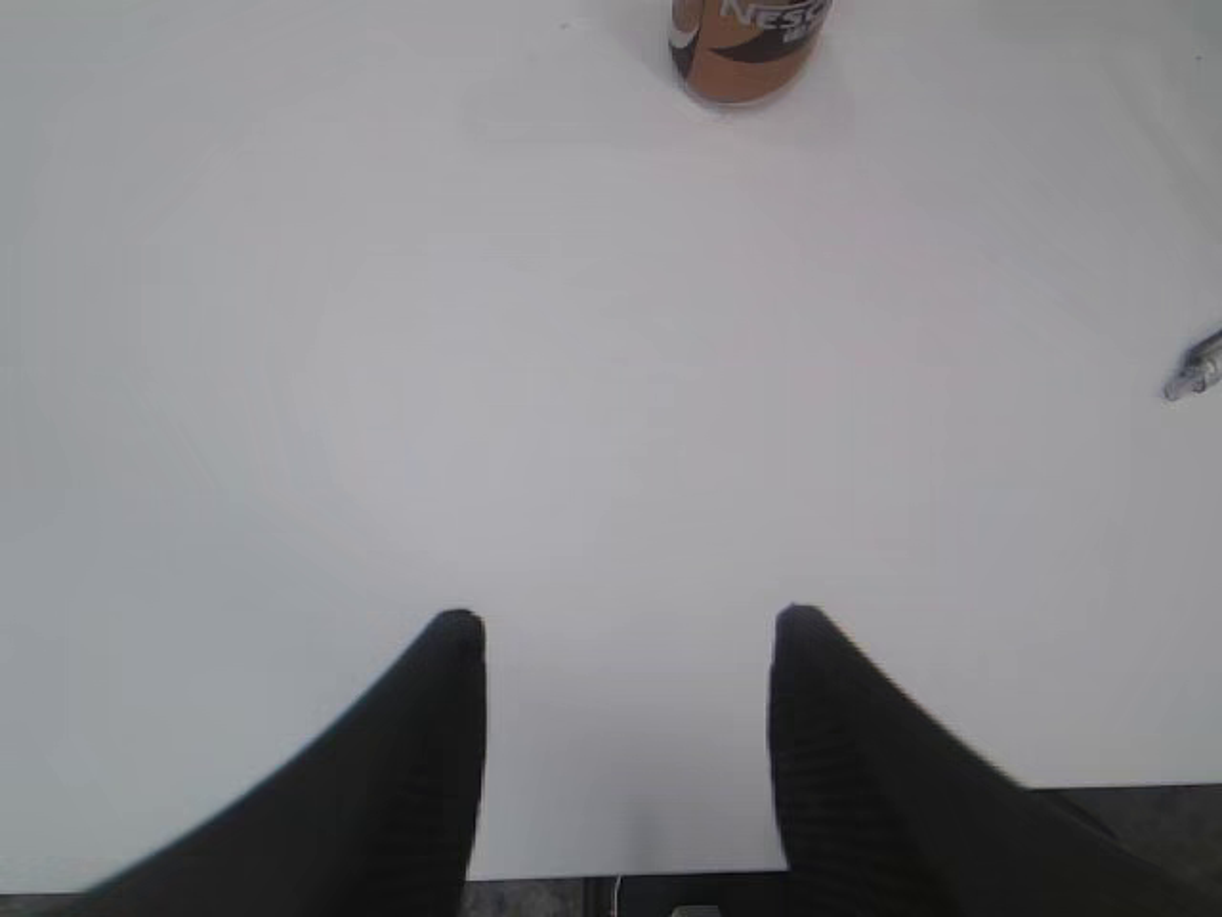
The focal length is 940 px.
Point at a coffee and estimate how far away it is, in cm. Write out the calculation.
Location: (749, 33)
Opposite edges: (671, 53), (810, 53)
Span in the image = 810 − 671 = 139 px
Actual span ≈ 5.3 cm
Depth = focal length × actual span / span in the image = 940 × 5.3 / 139 = 35.8 cm
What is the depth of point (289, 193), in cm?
36.3
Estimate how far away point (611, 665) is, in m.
0.333
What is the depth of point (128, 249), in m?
0.355
